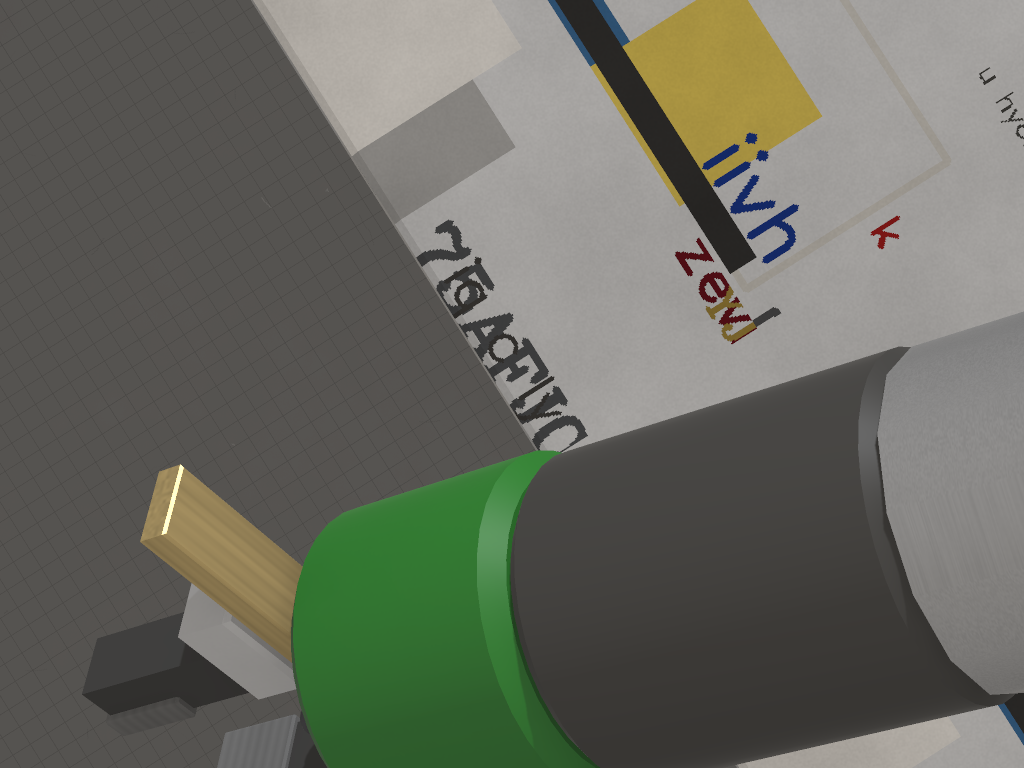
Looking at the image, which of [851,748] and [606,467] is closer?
[606,467]

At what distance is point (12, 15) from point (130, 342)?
0.214 m

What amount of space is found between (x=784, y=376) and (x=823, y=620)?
27.6 cm

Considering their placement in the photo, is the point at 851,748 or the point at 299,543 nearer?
the point at 851,748

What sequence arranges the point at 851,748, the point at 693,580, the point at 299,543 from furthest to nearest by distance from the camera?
the point at 299,543
the point at 851,748
the point at 693,580

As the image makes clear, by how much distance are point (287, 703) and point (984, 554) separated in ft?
4.018

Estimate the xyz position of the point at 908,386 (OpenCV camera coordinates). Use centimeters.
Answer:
(6.1, 0.0, 40.4)

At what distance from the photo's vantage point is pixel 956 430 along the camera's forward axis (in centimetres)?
39.2

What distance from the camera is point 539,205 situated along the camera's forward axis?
2.222 ft

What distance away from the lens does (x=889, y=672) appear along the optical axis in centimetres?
40.4

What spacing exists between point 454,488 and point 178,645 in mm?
64

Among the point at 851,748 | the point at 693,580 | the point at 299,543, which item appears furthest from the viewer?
the point at 299,543

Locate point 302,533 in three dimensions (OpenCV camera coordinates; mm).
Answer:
(-128, 91, 1588)

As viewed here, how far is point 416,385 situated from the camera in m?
1.592

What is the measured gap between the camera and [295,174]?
1.598 metres

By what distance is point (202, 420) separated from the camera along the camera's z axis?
1.591 m

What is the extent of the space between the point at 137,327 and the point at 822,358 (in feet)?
3.181

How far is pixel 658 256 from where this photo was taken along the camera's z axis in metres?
0.677

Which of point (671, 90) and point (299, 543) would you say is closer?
point (671, 90)

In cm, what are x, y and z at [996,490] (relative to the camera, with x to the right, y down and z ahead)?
(7.2, 1.6, 38.6)

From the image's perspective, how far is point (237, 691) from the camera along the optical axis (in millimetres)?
481

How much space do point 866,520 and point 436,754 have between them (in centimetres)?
9.2

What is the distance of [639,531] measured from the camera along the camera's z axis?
42.0 cm
